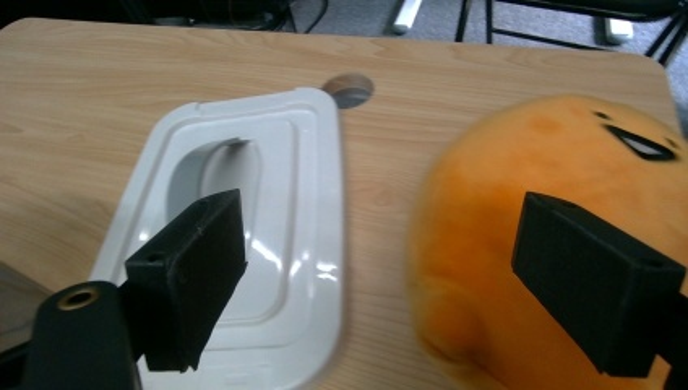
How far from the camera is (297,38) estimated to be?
1.259 feet

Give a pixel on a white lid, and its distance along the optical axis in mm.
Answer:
[268,202], 250 mm

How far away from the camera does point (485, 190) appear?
130 millimetres

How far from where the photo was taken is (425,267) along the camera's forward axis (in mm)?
132

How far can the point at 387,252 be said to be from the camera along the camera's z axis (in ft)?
0.74

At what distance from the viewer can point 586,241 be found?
2.79 inches

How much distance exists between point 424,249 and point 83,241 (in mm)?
262

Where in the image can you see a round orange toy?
[516, 202]

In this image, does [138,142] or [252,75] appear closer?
[138,142]

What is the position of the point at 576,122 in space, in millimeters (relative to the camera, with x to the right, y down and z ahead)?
(90, -28, 136)

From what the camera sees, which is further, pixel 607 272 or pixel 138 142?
pixel 138 142

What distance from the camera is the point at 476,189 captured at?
0.13 meters

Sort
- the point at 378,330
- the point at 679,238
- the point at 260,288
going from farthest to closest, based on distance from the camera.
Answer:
the point at 260,288 → the point at 378,330 → the point at 679,238

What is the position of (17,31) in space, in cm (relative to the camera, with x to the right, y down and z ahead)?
(-46.1, -23.0, 49.7)

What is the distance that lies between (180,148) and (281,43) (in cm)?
16.6

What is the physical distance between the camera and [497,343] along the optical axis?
0.11 meters

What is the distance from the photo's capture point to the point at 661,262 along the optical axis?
0.201 ft

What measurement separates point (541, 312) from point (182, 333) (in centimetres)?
9.4

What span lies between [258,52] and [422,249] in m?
0.32
